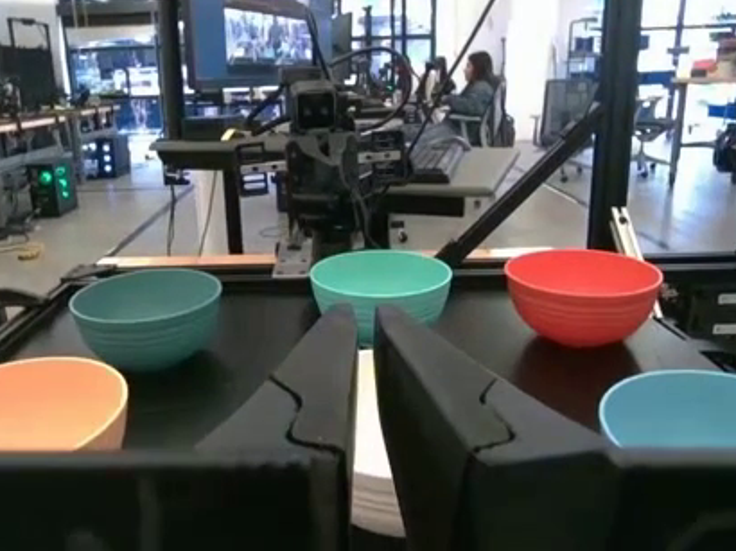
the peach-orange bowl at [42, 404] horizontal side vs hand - Left.
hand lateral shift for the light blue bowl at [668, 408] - 23.1 cm right.
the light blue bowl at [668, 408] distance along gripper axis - 23.0 cm.
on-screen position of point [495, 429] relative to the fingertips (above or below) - Below.
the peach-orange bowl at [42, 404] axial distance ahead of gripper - 27.2 cm.
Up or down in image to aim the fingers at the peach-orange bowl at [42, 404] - Down.
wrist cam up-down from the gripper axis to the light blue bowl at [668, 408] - 18.9 cm down.
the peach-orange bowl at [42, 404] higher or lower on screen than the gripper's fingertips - Lower.
